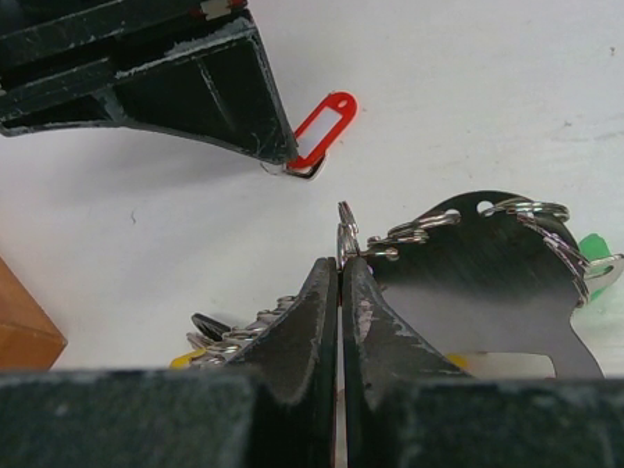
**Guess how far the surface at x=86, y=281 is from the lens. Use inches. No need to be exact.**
It's 13 inches away.

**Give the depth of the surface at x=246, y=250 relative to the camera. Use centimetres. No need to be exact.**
It's 27 centimetres away.

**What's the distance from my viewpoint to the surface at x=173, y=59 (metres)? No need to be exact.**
Roughly 0.20 metres from the viewpoint.

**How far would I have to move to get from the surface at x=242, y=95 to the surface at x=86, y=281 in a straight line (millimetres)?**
165 millimetres

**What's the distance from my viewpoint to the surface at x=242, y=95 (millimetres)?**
Maybe 221 millimetres.

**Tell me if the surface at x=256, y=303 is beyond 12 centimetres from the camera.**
Yes.

